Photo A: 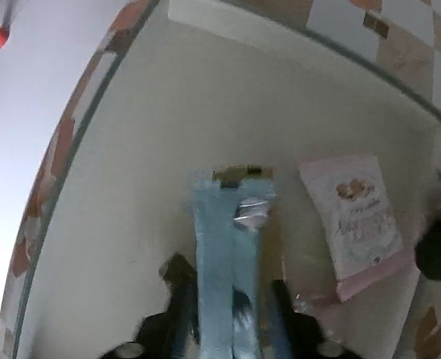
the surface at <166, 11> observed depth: 19 cm.
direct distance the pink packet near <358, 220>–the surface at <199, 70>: 13 cm.
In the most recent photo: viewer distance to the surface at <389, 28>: 23 cm.
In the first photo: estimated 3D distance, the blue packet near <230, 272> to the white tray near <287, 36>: 15 cm.
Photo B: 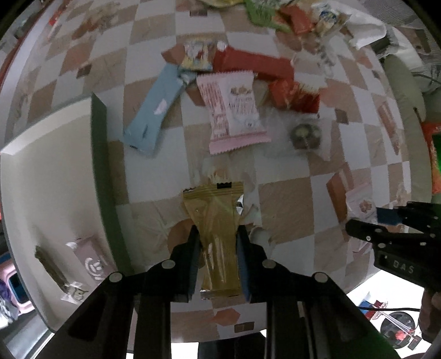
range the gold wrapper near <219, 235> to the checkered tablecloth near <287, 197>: 10 cm.
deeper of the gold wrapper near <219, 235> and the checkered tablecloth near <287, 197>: The checkered tablecloth.
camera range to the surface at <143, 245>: 15 cm.
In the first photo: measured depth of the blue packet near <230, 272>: 12 cm.
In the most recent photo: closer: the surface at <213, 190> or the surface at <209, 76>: The surface at <213, 190>.
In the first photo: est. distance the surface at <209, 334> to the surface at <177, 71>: 15 cm.
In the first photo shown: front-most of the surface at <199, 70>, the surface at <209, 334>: The surface at <209, 334>.
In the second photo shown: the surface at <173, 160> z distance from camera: 16 cm.
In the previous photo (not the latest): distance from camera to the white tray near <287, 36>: 19 cm.
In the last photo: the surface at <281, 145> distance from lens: 17 cm.
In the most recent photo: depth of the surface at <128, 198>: 15 cm.
